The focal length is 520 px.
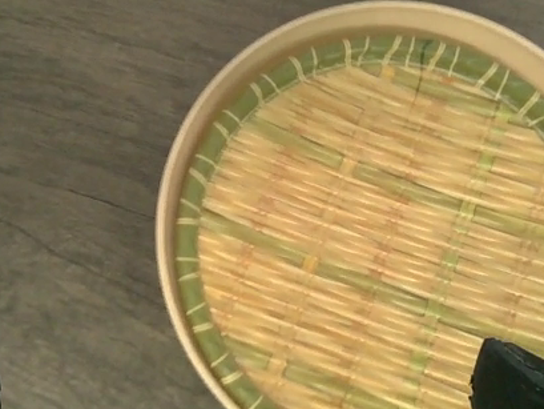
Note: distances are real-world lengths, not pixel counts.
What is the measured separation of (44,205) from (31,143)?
1.39 inches

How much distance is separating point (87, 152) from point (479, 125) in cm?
18.9

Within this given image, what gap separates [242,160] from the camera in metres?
0.225

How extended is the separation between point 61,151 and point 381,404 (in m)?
0.193

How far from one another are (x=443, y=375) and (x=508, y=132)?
0.105 metres

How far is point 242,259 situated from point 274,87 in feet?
0.246

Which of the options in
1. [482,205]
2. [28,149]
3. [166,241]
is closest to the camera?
[166,241]

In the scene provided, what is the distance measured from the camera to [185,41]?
0.280 meters

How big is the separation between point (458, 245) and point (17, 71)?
24.0 centimetres

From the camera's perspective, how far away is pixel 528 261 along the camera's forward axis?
0.224 meters

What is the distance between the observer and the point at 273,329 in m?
0.216

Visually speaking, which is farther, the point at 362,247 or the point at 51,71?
the point at 51,71

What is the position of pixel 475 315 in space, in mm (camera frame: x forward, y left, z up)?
(223, -84, -45)

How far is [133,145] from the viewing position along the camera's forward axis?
0.871 feet

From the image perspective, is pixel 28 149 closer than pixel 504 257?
No

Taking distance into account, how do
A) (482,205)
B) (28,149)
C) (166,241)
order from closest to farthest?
(166,241) < (482,205) < (28,149)

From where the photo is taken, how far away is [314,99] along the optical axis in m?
0.230

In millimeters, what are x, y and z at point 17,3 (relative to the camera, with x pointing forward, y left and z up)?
(282, 145, 115)

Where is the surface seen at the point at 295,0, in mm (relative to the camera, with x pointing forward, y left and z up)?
(288, -13, 113)

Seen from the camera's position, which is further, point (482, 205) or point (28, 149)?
point (28, 149)

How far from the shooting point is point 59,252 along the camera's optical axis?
0.252 meters

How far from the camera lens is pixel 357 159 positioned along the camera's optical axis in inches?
9.15

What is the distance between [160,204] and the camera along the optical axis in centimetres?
21.1
